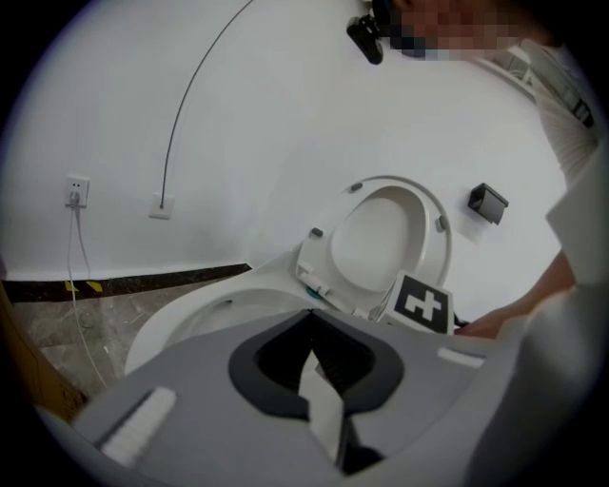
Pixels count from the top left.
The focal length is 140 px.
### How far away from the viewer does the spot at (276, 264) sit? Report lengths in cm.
39.8

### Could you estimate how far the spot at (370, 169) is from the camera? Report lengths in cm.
63.9

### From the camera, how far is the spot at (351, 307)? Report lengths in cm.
33.5

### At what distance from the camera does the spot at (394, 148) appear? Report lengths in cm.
58.5

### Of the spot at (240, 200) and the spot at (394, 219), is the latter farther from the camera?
No.

